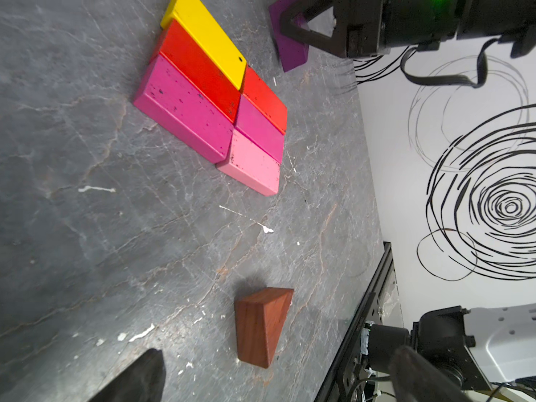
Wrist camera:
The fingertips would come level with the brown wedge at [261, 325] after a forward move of 2.3 inches.
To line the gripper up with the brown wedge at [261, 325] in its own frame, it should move 0.4 inches to the left and 2.0 inches down.
